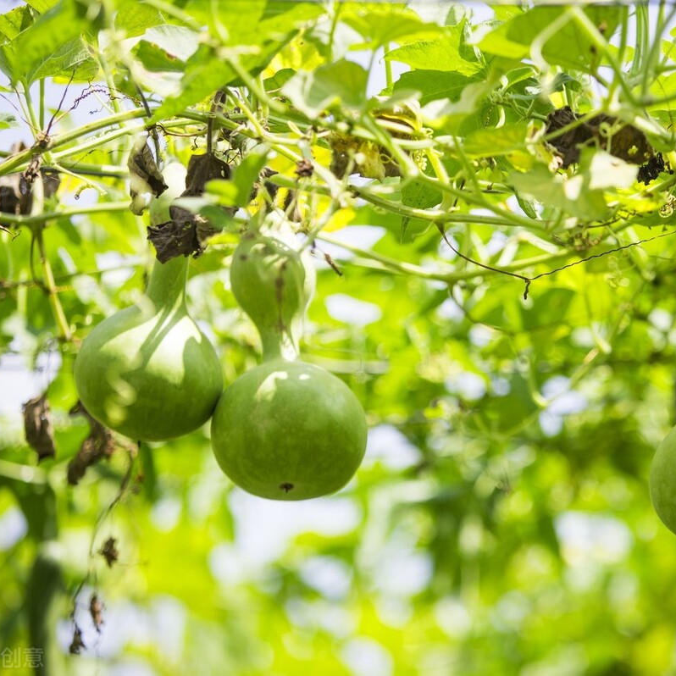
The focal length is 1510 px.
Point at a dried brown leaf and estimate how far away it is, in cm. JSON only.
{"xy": [39, 427], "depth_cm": 150.6}
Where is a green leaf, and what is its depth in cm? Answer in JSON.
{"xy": [562, 192], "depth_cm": 109.9}
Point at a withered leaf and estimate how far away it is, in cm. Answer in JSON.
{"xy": [602, 139], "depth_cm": 120.9}
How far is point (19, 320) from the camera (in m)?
1.90
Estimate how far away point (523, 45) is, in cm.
108.9
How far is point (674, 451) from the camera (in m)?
1.21
